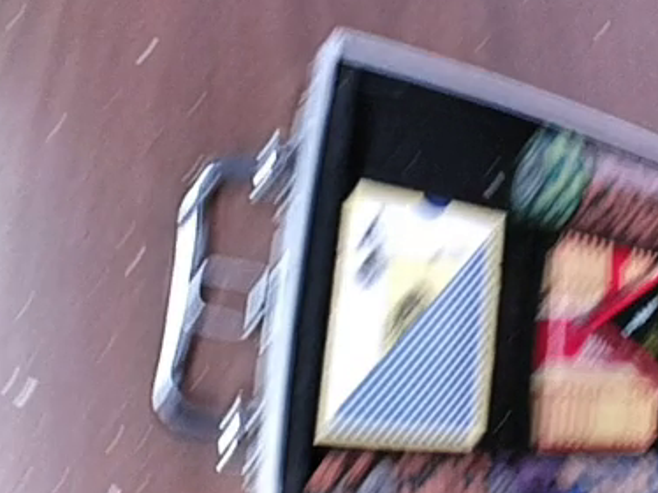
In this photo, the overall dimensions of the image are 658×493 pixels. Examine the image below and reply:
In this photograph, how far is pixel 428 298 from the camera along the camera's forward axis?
0.728 feet

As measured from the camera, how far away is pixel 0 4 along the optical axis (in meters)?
0.218

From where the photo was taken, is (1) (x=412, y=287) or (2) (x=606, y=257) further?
(2) (x=606, y=257)

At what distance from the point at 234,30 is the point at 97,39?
5.9 centimetres

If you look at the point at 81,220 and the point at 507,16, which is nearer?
the point at 81,220

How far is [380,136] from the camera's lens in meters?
0.251

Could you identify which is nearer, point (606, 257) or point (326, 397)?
point (326, 397)

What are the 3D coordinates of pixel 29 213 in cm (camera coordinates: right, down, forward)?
(-11.6, -1.3, 21.1)

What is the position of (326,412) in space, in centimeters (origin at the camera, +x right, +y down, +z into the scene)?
(-0.2, 5.8, 20.4)

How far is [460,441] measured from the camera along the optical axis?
0.217 meters

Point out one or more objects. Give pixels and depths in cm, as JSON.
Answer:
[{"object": "red deck", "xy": [602, 342], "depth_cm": 24.1}, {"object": "case handle", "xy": [196, 309], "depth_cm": 22.2}, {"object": "blue-striped card deck", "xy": [416, 312], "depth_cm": 21.9}]

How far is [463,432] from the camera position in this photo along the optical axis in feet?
0.715

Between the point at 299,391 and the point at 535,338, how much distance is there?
10.9 cm

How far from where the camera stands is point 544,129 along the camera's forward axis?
24.7 centimetres

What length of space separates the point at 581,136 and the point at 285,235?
13.5 centimetres

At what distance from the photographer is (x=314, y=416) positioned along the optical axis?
0.202m

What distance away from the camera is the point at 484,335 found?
0.226 meters

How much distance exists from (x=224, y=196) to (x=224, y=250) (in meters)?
0.022
